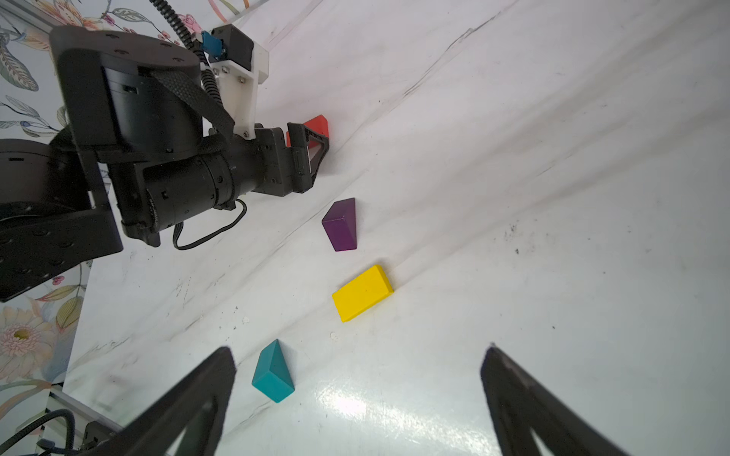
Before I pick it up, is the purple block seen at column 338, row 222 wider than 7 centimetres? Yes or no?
No
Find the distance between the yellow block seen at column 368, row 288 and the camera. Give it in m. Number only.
0.260
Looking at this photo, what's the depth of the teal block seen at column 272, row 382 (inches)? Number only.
11.1
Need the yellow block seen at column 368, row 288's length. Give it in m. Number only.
0.063
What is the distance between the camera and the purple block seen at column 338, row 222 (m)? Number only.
0.277
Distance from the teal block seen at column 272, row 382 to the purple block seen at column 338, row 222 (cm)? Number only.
18.2
